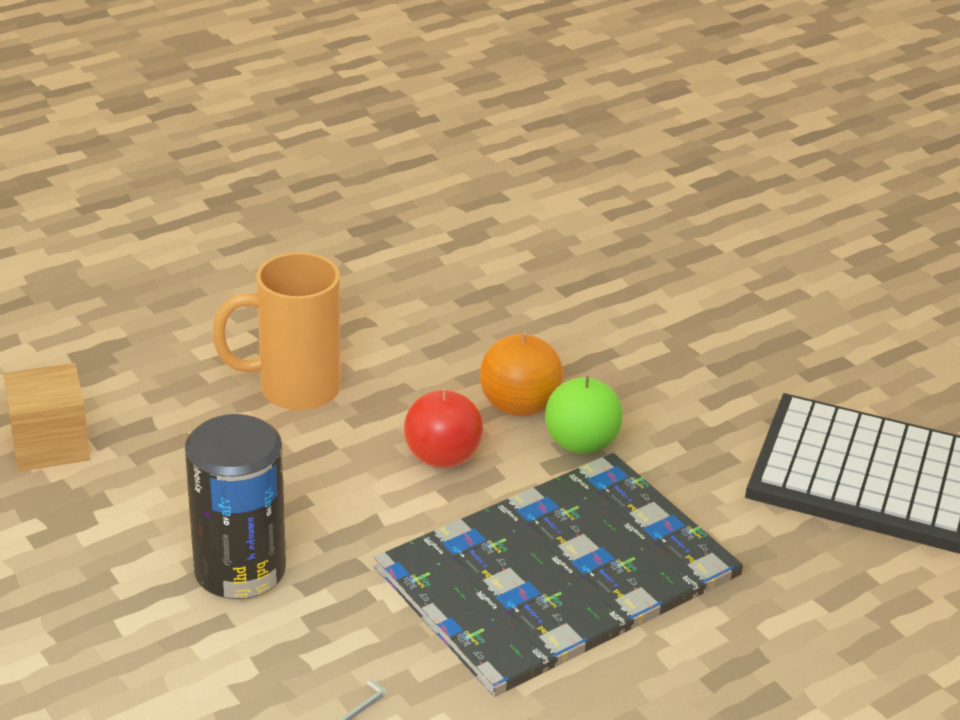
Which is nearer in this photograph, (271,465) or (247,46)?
(271,465)

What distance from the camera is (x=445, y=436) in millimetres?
1377

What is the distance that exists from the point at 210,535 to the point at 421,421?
0.21 meters

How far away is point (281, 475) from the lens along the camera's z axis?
4.105 ft

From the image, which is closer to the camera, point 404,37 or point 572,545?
point 572,545

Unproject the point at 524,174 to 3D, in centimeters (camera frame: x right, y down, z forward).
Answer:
(4.4, -18.2, 178.1)

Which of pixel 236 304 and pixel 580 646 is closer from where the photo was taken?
pixel 580 646

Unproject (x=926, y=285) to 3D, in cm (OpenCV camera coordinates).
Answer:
(40.7, -6.8, 164.9)

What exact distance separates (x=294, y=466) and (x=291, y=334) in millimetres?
104

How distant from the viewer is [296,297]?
1.40m

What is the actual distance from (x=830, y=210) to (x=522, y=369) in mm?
466

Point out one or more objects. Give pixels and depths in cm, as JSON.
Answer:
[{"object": "mug", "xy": [291, 330], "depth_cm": 141.9}, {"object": "can", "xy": [236, 505], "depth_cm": 123.0}]

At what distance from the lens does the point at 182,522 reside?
1351 millimetres

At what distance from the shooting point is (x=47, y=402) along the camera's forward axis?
1372mm

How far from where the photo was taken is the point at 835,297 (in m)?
1.63

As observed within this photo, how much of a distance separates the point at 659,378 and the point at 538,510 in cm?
21.3

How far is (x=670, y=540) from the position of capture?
1.34 metres

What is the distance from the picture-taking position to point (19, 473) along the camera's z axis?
1388 millimetres
